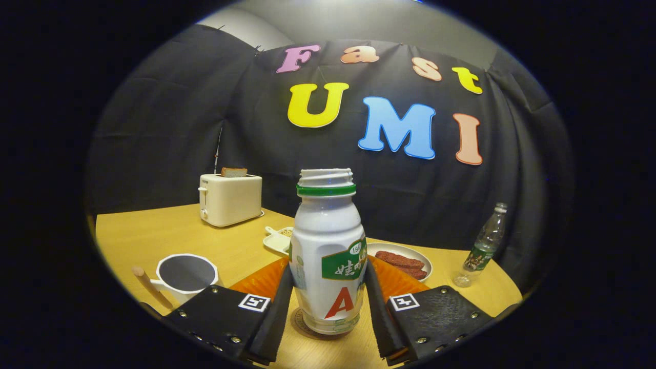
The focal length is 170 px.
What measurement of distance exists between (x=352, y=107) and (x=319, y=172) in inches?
27.27

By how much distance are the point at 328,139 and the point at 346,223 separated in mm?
656

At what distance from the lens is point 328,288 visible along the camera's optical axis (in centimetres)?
9.5

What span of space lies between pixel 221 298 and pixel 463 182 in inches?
31.14

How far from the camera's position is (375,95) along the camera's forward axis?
614 mm

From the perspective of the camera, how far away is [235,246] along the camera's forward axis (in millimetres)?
342

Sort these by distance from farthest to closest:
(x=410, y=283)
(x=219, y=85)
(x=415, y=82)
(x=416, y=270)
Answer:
1. (x=219, y=85)
2. (x=415, y=82)
3. (x=416, y=270)
4. (x=410, y=283)

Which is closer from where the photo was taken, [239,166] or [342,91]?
[342,91]

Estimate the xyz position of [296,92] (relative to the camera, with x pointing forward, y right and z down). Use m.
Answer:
(0.721, -0.183, -0.587)

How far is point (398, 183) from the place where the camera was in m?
0.628

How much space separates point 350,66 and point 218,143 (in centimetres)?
99.3

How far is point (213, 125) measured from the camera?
84.4 centimetres

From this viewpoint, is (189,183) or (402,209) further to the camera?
(189,183)

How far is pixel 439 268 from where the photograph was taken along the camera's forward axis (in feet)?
1.032

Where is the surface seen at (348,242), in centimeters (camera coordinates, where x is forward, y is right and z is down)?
(9.7, 1.0, 3.6)

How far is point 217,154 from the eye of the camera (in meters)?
0.944

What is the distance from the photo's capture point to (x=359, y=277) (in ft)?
0.338
